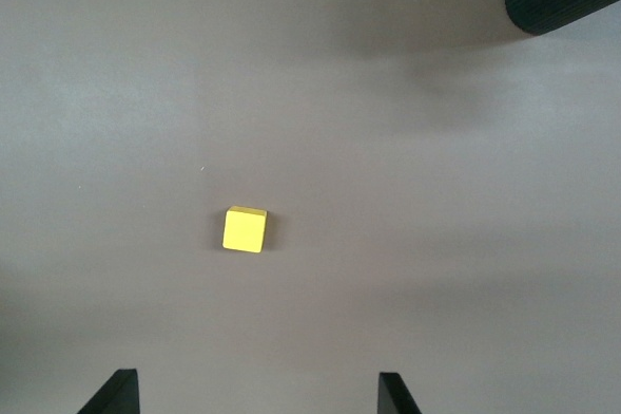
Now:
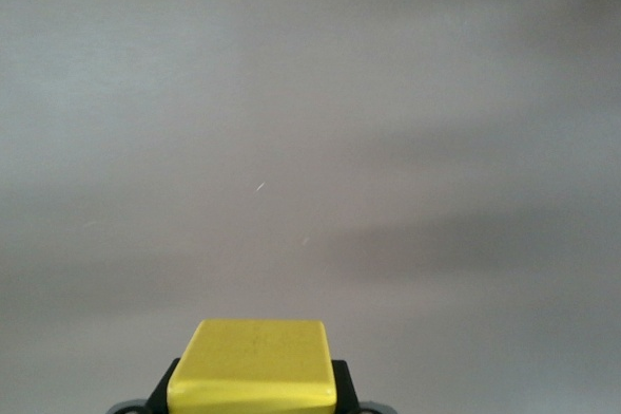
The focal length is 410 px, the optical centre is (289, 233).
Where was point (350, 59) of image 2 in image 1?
[264, 90]
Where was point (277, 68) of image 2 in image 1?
[217, 91]
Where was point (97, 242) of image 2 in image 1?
[82, 201]
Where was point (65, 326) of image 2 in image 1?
[48, 266]
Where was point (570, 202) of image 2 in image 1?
[410, 195]
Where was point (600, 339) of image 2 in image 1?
[440, 300]
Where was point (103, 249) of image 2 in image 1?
[86, 207]
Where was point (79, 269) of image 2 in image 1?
[66, 221]
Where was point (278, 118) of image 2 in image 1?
[216, 124]
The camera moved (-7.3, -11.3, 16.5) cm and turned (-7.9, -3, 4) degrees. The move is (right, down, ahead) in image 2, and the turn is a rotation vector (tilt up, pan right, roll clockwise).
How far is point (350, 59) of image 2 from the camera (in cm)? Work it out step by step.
Match in image 1: (264, 90)
Lens distortion: small
With the camera's turn undone = (264, 90) rotated by (7.9, 3, -4) degrees = (272, 25)
Disparity in x = 272 − 350 = -78 px
Pixels from centre = 272 − 289 = -17 px
Depth = (focal length × move right − pixels from centre × move ahead) / disparity = (410 × (-7.3) − (-17) × 16.5) / (-78) = (-2993 − (-280.5)) / (-78) = -2712.5 / (-78) = 34.8 cm
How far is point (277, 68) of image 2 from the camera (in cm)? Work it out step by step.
Match in image 1: (217, 91)
Lens distortion: small
With the camera's turn undone = (217, 91) rotated by (7.9, 3, -4) degrees = (223, 31)
Disparity in x = 223 − 277 = -54 px
Pixels from centre = 223 − 289 = -66 px
Depth = (focal length × move right − pixels from centre × move ahead) / disparity = (410 × (-7.3) − (-66) × 16.5) / (-54) = (-2993 − (-1089)) / (-54) = -1904 / (-54) = 35.3 cm
